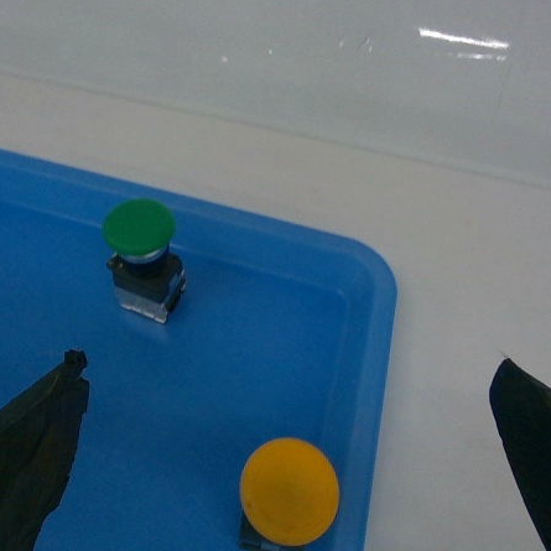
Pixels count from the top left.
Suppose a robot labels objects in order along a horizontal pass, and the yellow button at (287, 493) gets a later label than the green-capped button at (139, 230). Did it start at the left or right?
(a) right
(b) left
(b)
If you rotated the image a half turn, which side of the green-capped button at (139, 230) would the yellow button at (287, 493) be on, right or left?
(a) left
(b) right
(a)
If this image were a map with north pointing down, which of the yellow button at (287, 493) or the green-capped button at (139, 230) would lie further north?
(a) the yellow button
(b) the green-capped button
(a)
